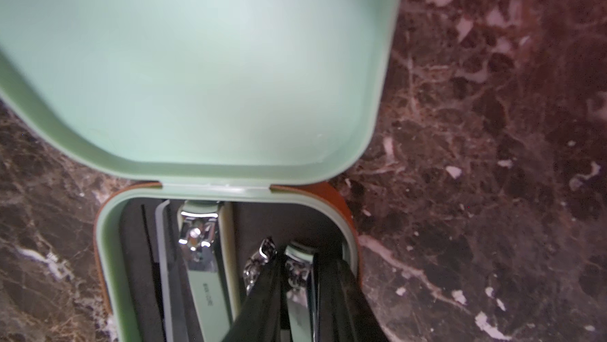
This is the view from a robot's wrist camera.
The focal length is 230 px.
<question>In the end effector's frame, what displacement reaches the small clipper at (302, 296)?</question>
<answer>0.1 centimetres left, 0.7 centimetres down and 0.5 centimetres back</answer>
